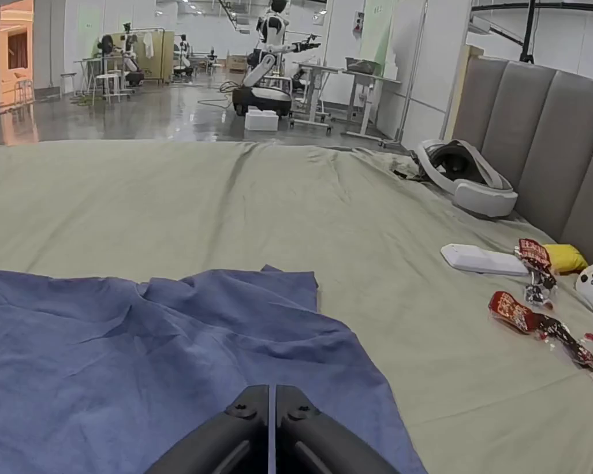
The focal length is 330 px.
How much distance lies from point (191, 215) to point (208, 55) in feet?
22.203

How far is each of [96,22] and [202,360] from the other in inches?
307.70

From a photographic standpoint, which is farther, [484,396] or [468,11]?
[468,11]

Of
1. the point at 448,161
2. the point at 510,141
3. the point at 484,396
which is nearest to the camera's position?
the point at 484,396

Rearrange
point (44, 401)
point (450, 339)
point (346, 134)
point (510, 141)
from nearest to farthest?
point (44, 401) < point (450, 339) < point (510, 141) < point (346, 134)

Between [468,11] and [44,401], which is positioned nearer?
[44,401]

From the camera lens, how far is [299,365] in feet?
0.811

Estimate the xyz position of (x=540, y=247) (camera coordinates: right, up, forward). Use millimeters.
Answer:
(420, -13, 467)

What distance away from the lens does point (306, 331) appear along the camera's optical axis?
27.7 cm

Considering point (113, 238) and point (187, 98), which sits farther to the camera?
point (187, 98)

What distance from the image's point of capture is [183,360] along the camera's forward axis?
226mm

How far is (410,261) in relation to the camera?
0.411 m

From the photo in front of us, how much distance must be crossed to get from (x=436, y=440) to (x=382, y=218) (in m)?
0.366

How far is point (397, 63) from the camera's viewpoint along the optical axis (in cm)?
330.4

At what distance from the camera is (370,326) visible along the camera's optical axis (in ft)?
0.984

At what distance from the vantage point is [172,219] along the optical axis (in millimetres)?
423

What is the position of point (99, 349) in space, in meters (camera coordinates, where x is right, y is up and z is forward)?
(-0.156, -0.088, 0.218)

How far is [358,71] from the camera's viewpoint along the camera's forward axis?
10.769ft

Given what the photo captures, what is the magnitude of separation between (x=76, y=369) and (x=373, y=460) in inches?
9.22

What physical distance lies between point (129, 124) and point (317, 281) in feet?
12.207

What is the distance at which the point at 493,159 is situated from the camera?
2.357 ft

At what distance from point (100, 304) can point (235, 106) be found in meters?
3.882

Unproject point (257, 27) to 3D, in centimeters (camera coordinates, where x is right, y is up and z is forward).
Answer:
(-41.3, 248.9, 338.5)
